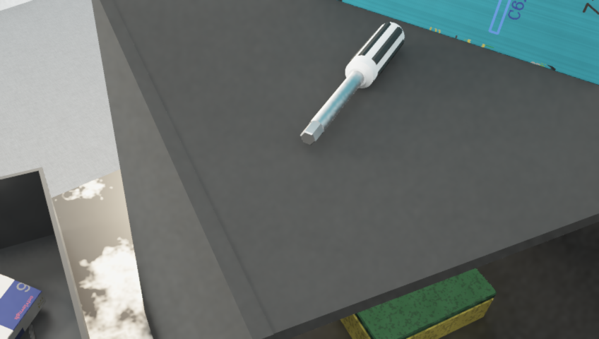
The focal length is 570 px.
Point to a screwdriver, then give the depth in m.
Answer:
[358, 75], 0.315 m

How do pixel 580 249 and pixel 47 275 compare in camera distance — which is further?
pixel 47 275

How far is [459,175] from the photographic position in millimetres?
281

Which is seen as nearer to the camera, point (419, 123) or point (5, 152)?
point (419, 123)

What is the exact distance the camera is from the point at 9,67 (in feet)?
8.494

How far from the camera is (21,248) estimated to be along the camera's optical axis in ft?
2.458

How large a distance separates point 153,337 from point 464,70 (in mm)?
484

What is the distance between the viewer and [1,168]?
2120 millimetres

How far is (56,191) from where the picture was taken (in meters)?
2.059

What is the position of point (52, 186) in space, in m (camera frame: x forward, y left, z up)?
(2.075, 0.901, -0.063)

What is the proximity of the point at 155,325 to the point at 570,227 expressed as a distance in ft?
1.503

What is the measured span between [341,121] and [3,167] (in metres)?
2.143

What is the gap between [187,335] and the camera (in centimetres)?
37.1

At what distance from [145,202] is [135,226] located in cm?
13.7

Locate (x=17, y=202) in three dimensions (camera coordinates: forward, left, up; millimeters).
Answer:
(710, 352, -41)

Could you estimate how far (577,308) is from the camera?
49.1 cm

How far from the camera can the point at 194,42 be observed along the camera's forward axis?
0.350 metres

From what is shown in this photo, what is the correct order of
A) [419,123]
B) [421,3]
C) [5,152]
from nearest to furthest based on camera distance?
[419,123] < [421,3] < [5,152]
